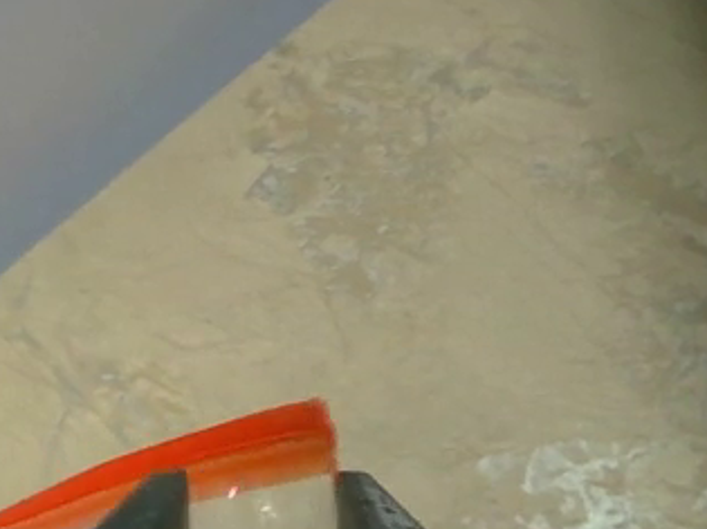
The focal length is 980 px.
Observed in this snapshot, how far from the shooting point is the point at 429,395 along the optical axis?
0.965 feet

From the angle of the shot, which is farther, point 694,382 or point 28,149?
point 28,149

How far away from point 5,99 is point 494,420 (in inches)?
8.47

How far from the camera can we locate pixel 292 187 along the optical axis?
356 mm

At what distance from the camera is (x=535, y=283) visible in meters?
0.31

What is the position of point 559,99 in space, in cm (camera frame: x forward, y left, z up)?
(35.4, -7.3, 5.9)

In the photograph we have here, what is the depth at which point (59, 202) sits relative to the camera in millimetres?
381

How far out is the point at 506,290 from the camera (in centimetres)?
31.2

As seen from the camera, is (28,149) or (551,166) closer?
(551,166)

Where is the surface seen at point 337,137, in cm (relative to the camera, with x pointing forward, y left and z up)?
(36.6, 0.7, 4.8)

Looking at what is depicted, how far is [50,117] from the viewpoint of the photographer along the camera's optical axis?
1.231 ft

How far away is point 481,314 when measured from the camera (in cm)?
30.7

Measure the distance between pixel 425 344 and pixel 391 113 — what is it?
0.10 m

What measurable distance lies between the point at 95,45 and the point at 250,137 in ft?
0.23

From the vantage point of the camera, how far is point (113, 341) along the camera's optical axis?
33.1 centimetres

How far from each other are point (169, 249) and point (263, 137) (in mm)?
59

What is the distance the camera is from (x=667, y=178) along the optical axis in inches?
12.76

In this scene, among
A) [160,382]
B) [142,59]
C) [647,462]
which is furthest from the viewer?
[142,59]

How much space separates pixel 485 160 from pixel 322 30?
104mm

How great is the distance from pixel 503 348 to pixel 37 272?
0.18 metres

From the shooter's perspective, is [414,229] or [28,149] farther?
[28,149]

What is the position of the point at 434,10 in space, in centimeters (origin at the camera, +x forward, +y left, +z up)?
(39.8, -3.2, 10.3)

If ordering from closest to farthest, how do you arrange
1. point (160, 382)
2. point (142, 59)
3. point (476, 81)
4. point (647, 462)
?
point (647, 462) < point (160, 382) < point (476, 81) < point (142, 59)
